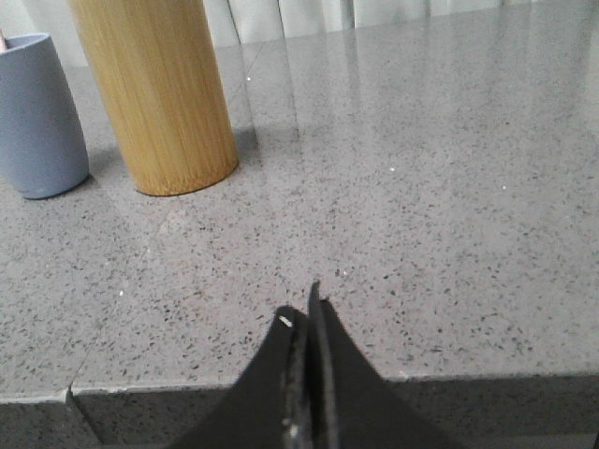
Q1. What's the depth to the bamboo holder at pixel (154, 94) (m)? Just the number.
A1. 0.285

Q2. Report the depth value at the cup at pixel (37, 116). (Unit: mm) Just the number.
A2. 317

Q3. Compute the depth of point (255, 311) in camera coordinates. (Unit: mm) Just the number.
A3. 213

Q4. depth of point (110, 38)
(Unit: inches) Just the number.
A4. 10.6

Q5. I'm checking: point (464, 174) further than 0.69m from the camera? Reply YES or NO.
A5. NO.

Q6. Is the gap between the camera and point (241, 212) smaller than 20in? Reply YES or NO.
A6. YES.

